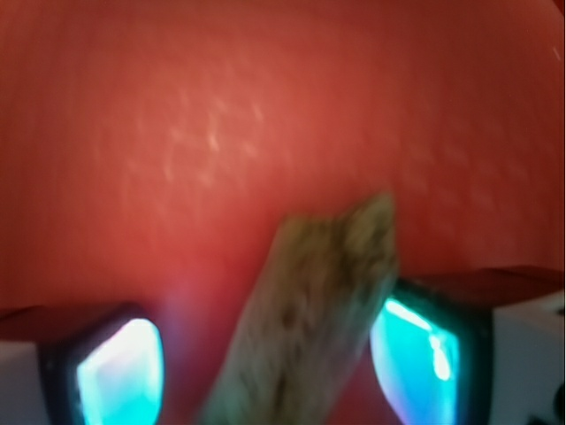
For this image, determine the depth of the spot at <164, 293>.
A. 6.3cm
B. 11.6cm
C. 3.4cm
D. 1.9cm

A

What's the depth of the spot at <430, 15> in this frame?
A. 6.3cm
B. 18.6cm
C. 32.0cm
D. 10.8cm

A

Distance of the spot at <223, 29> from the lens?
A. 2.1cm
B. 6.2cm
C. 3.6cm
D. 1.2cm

B

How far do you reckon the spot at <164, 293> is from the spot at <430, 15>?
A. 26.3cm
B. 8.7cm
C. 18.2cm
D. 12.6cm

B

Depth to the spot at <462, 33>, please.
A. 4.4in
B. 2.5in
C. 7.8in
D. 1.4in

B

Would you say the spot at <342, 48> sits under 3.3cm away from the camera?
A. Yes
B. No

B

